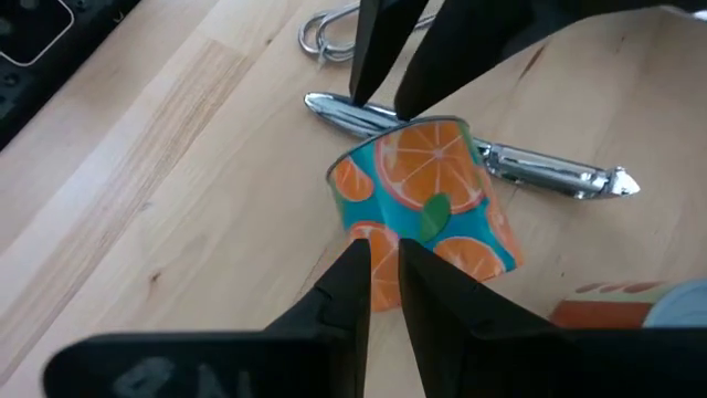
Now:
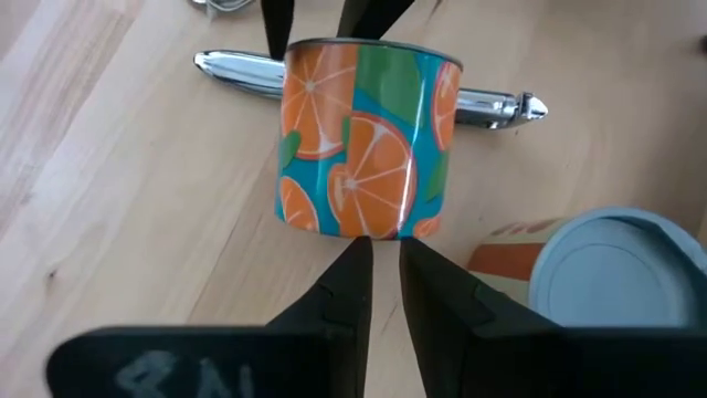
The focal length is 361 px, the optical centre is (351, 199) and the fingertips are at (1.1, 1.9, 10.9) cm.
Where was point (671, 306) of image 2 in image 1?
out of view
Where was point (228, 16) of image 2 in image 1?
[335, 64]
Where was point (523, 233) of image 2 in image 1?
[619, 292]
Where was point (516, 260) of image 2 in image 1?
[616, 317]
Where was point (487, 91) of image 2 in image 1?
[576, 162]
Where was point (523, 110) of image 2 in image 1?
[612, 184]
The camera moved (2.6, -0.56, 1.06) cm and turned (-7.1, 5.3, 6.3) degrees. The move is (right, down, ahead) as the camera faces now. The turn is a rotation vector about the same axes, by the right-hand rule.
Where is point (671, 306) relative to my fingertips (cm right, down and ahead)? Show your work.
In image 1: out of view, so can't triangulate
Depth by eye ≈ 11.9 cm
Right of the camera ≈ 10.7 cm
Down from the camera ≈ 3.6 cm
Offset = (right, down, depth) - fingertips = (10.7, 3.6, 11.9) - (1.1, 1.9, 10.9) = (9.6, 1.7, 1.0) cm
Between the fingers? no
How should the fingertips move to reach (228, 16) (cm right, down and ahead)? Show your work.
In image 1: (335, 64)
Lens distortion: small
Corrected for the turn = (335, 64) rotated by (7.1, -5.3, -6.3) degrees = (281, 13)
Shift in x = 281 - 228 = 53 px
Pixels from centre = 281 - 351 = -70 px
Depth = (focal length · move right - pixels from centre · move ahead) / shift = (361 · 2.6 - (-70) · 1.06) / 53 = (938.6 - (-74.2)) / 53 = 1012.8 / 53 = 19.1 cm
Right of the camera = (x - centre x) · depth / focal length = (228 - 351) · 19.1 / 361 = -6.5 cm
Down from the camera = (y - centre y) · depth / focal length = (16 - 199) · 19.1 / 361 = -9.7 cm
Offset = (right, down, depth) - fingertips = (-6.5, -9.7, 19.1) - (1.1, 1.9, 10.9) = (-7.6, -11.6, 8.2) cm
Between the fingers? no
